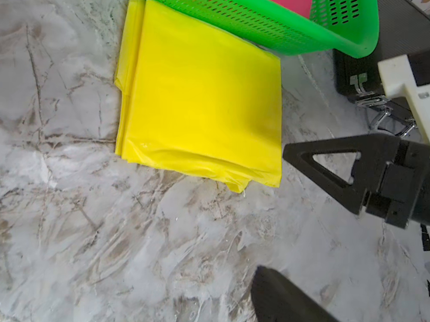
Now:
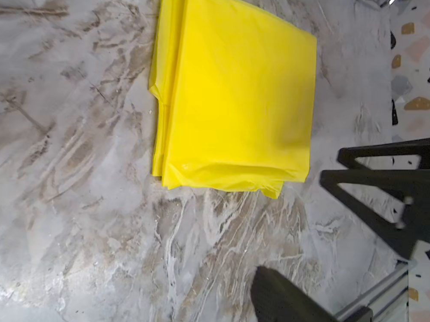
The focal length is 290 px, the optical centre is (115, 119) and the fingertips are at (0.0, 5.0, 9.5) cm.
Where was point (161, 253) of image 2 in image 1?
out of view
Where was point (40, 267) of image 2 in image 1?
out of view
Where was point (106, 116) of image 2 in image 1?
[141, 219]
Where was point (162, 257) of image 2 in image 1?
out of view
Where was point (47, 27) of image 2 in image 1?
[106, 152]
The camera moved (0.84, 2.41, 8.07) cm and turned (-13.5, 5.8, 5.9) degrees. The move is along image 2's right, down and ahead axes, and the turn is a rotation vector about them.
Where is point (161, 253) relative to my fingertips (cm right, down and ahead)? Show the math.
In image 1: out of view, so can't triangulate
Depth ~ 24.7 cm
Right of the camera ~ 4.0 cm
Down from the camera ~ 10.7 cm
From the fingertips = (right, down, depth) - fingertips = (4.0, 10.7, 24.7) - (0.0, 5.0, 9.5) = (4.0, 5.7, 15.2) cm
Between the fingers? no
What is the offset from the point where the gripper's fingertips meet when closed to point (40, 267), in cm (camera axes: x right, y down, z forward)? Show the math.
In image 1: out of view, so can't triangulate
Depth ~ 19.2 cm
Right of the camera ~ -4.9 cm
Down from the camera ~ 9.2 cm
From the fingertips = (right, down, depth) - fingertips = (-4.9, 9.2, 19.2) - (0.0, 5.0, 9.5) = (-4.9, 4.2, 9.7) cm
Between the fingers? no
